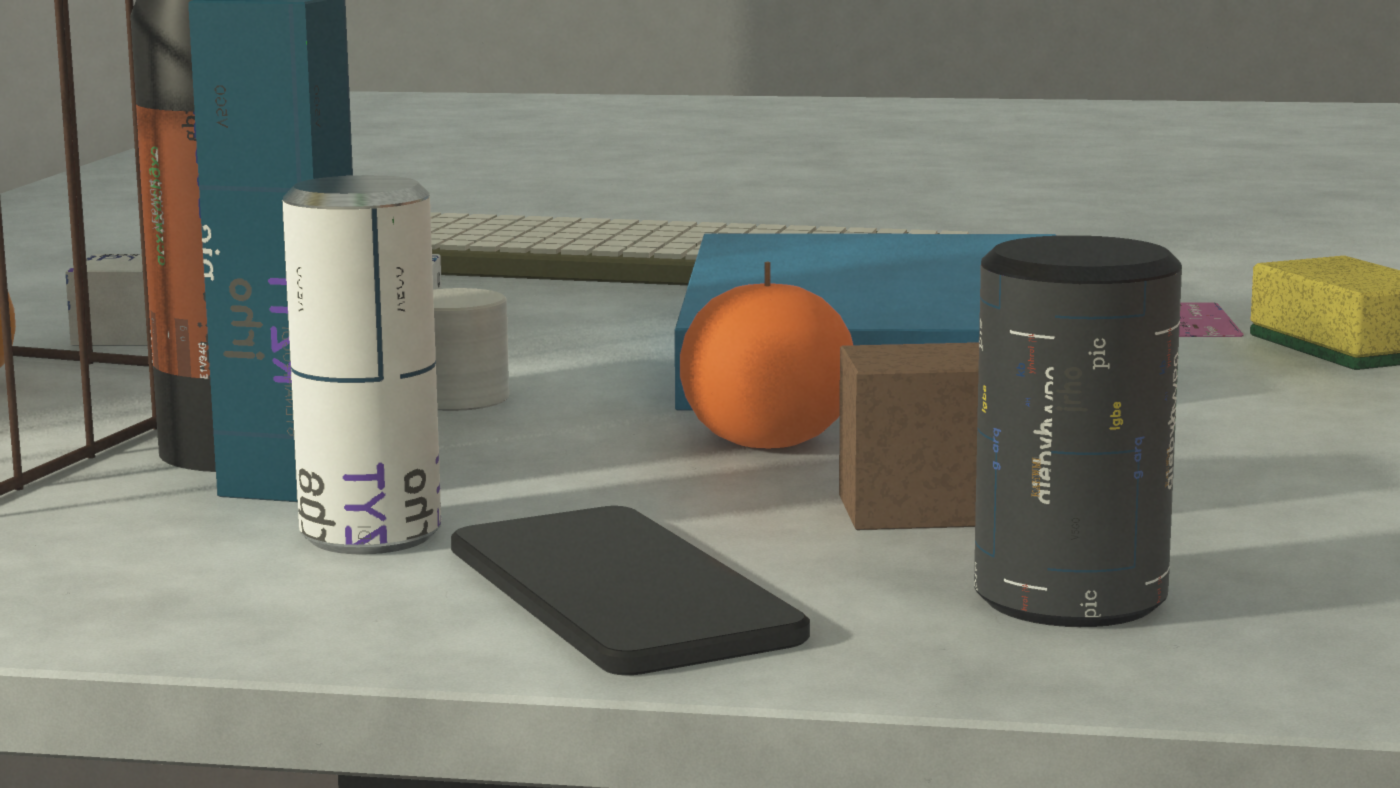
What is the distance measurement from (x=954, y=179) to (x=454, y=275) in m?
0.498

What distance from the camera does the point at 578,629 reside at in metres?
0.759

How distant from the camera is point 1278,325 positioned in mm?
1193

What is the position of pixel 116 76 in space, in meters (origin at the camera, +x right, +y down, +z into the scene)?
(-0.477, -0.260, 1.917)

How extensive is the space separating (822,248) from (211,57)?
444 millimetres

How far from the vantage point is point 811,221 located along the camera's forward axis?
157.3cm

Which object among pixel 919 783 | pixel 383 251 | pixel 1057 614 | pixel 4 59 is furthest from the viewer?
pixel 4 59

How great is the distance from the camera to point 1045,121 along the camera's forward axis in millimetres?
2082

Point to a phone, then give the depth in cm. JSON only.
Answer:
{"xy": [628, 590], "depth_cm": 79.6}

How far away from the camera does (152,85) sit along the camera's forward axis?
37.27 inches

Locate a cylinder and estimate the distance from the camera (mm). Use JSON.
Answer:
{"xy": [470, 348], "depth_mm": 1068}

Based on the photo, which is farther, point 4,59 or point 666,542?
point 4,59

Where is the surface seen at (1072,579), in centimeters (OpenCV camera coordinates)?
(12.3, 6.1, 77.3)

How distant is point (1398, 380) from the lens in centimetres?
111.8

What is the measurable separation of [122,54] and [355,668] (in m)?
1.288

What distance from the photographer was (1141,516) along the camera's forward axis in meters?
0.773

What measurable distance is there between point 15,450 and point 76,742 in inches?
9.01

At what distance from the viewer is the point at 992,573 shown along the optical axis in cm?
79.0
